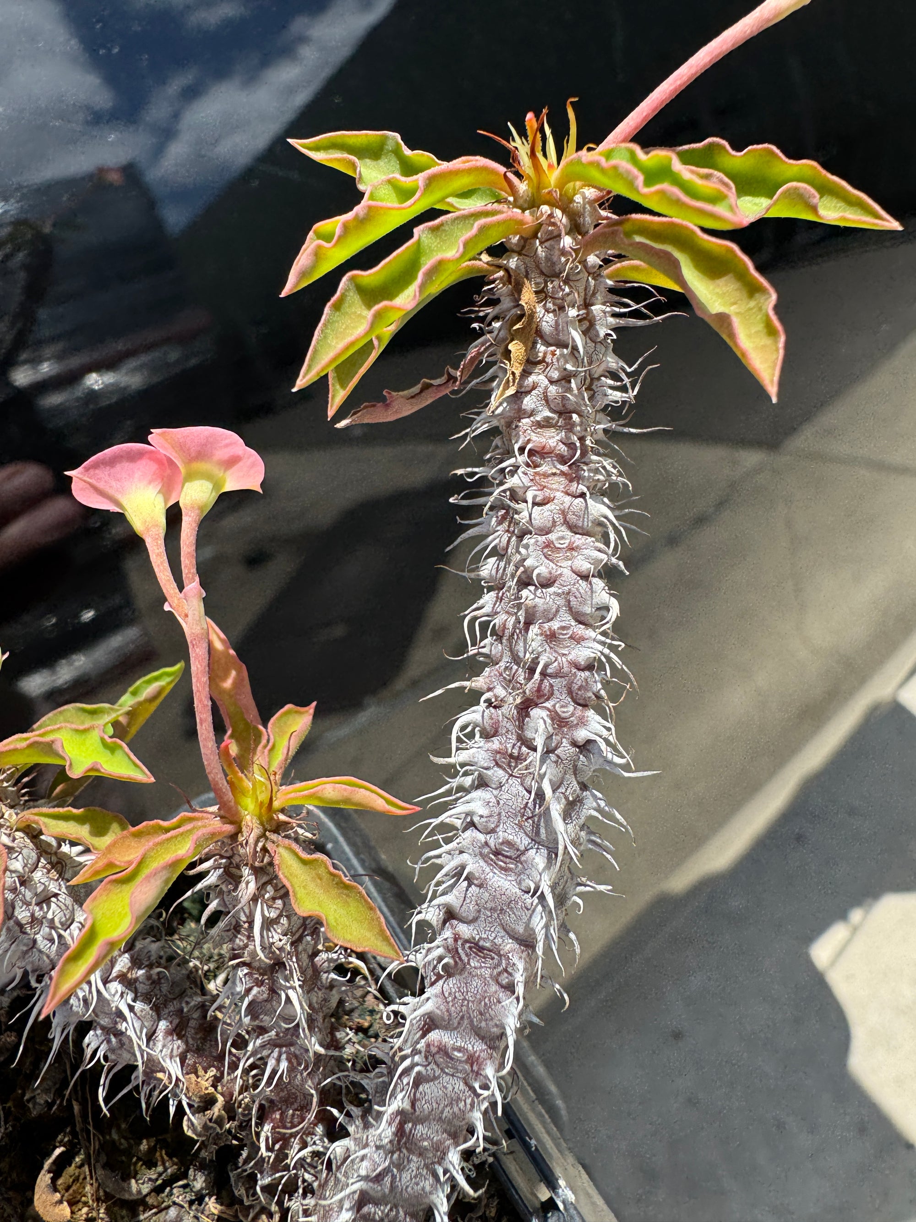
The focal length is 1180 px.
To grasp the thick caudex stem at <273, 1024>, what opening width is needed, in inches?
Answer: Approximately 0.5 in
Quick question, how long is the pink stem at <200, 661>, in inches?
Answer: Approximately 1.4 in
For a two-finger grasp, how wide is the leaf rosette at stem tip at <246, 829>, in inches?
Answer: Approximately 1.6 in
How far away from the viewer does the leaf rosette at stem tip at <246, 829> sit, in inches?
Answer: Approximately 5.2 in
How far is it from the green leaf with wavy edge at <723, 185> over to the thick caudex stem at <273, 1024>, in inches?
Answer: Approximately 4.3 in
